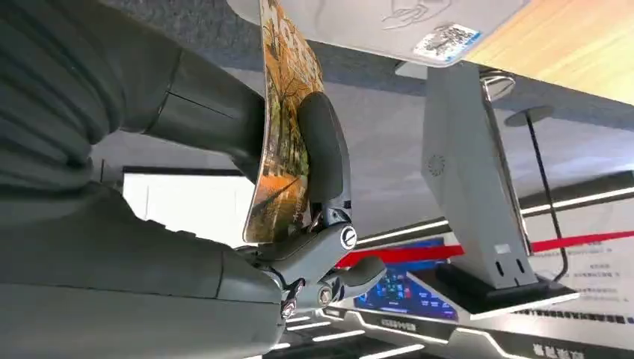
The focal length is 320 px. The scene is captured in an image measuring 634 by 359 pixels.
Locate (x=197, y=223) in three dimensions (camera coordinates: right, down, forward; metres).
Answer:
(-1.003, 0.345, 2.685)

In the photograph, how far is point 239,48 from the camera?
4.237 ft

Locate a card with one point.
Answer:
[280, 149]

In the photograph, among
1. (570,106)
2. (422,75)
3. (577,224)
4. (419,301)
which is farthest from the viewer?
(419,301)

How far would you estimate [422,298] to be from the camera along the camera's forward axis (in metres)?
7.088

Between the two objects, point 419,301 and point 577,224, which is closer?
point 577,224

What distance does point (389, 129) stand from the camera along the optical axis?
7.316ft

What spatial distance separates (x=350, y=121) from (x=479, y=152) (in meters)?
0.946

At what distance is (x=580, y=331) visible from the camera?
4.573m

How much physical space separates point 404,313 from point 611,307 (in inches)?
155.34

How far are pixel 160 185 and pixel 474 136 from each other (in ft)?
7.532

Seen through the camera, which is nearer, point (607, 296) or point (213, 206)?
point (213, 206)

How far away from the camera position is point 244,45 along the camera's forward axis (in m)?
1.274

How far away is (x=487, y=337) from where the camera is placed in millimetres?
5730

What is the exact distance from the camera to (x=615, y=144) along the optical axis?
10.348 ft

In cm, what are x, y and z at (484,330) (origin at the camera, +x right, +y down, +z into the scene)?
(301.0, 268.5, 579.6)

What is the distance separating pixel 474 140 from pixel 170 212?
2279 millimetres

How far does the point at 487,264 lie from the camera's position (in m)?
1.090
